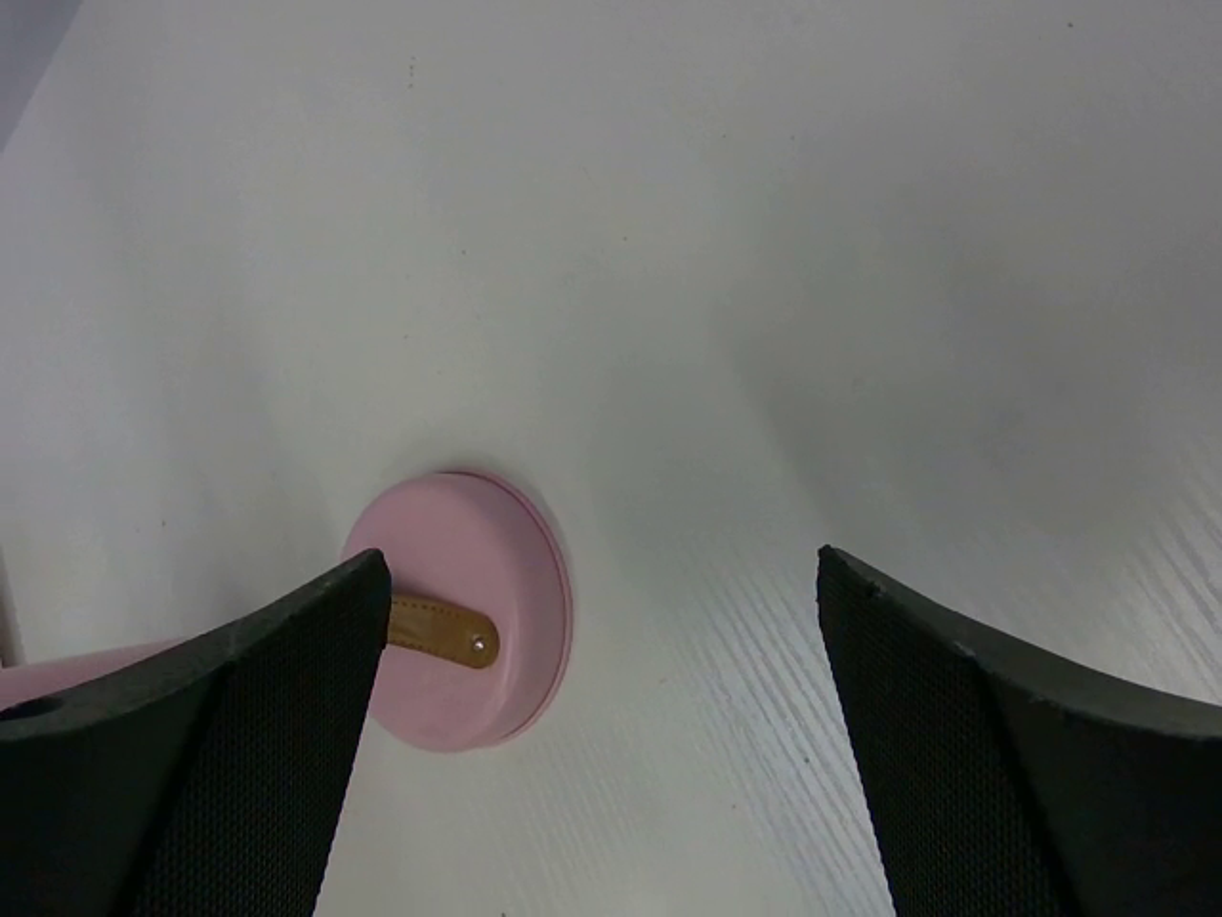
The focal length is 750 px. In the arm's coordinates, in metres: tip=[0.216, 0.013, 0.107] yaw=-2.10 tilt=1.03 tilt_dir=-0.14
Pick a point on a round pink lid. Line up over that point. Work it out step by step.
Round pink lid: at (461, 539)
Going straight down, the gripper lands at: (765, 539)
Gap right in the image: about -0.104 m
Gap up in the image: about -0.001 m
Image right, in the arm's axes = (cos(yaw), sin(yaw)) = (cos(-2.10), sin(-2.10)) = (-0.505, -0.863)
Image up, in the arm's axes = (-sin(yaw), cos(yaw)) = (0.863, -0.505)
Move = gap right * image right + gap up * image up = -0.104 * (-0.505, -0.863) + (-0.001) * (0.863, -0.505) = (0.052, 0.090) m
New position = tip + move = (0.216, 0.013) + (0.052, 0.090) = (0.268, 0.103) m
Distance to move = sqrt(0.052^2 + 0.090^2) = 0.104 m
Lined up before moving (within 0.02 m)? 0.104 >= 0.02, so no
